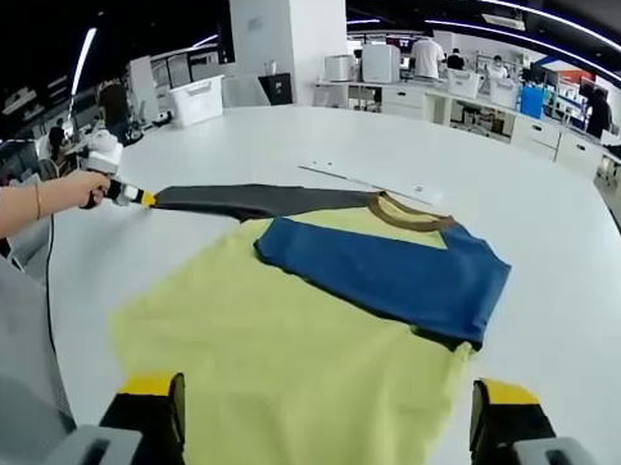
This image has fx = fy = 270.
[request] how much deeper in the frame is the brown collar at pixel (411, 217) than the yellow garment at pixel (290, 373)
Measure in m. Reply in plain English.
[reply] In this image, the brown collar at pixel (411, 217) is behind the yellow garment at pixel (290, 373) by roughly 0.170 meters.
[request] Range to the white table at pixel (545, 219), in m? Reply in plain English.
[reply] Looking through the camera, the white table at pixel (545, 219) is about 0.359 meters away.
[request] In terms of distance to the camera, which is greater: the thin flat white template sheet at pixel (372, 181) or the blue sleeve at pixel (385, 278)? Reply in plain English.
[reply] Depth comparison of the thin flat white template sheet at pixel (372, 181) and the blue sleeve at pixel (385, 278): the farther is the thin flat white template sheet.
[request] What's the as-the-crow-flies distance from the blue sleeve at pixel (385, 278) to the brown collar at pixel (411, 217), in m? Reply in plain English.
[reply] The actual distance between the blue sleeve at pixel (385, 278) and the brown collar at pixel (411, 217) is close to 0.136 meters.
